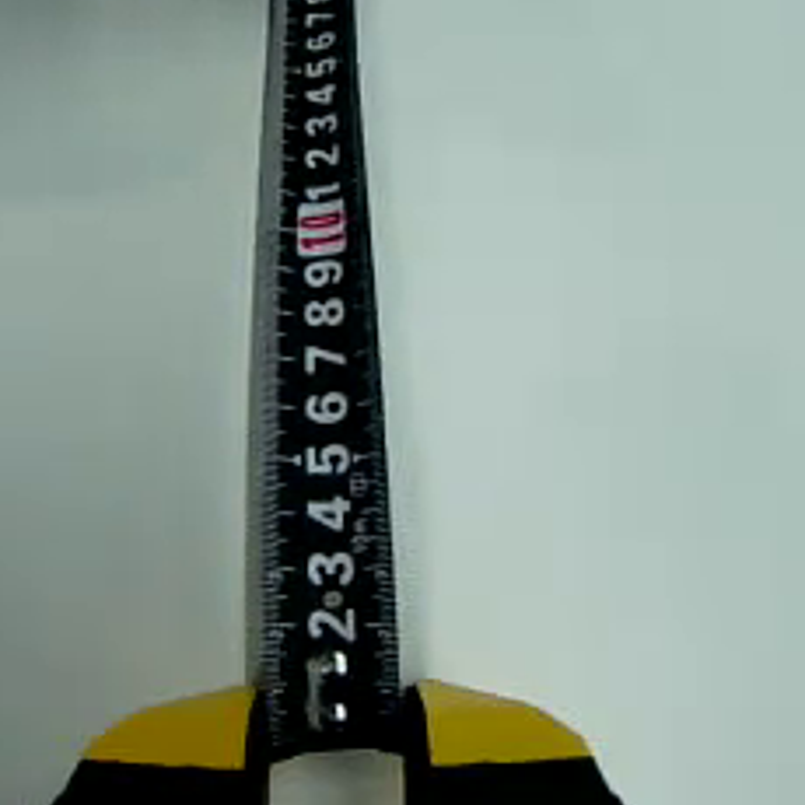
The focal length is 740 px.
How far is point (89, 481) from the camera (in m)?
0.144
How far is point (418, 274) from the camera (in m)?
0.167
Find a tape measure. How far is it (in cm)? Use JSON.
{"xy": [323, 673], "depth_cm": 11.3}
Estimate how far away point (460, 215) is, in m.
0.174
